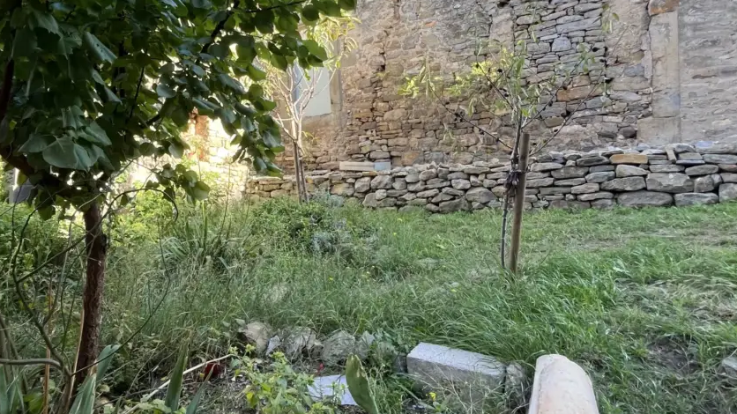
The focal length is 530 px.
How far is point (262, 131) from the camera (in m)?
2.010
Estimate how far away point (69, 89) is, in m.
1.357
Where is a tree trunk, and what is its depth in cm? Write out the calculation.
Position in the image: (93, 292)
Endpoints: (85, 378), (97, 199)
Span in pixels = √((97 − 85)² + (378 − 199)²) = 179 px
Real span ≈ 73.0 cm
Distance = focal length × real span ÷ span in pixels = 530 × 73.0 ÷ 179 = 216.1 cm
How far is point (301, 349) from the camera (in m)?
3.087
